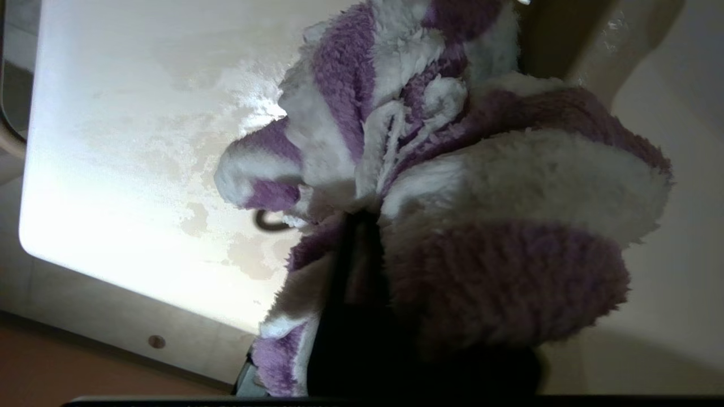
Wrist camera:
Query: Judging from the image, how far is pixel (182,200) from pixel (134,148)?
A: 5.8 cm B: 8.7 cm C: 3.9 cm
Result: C
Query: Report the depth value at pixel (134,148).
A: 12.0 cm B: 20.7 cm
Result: B
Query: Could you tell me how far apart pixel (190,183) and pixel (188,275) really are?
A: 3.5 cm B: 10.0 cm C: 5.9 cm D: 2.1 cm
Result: C
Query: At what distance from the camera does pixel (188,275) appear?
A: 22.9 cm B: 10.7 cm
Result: A
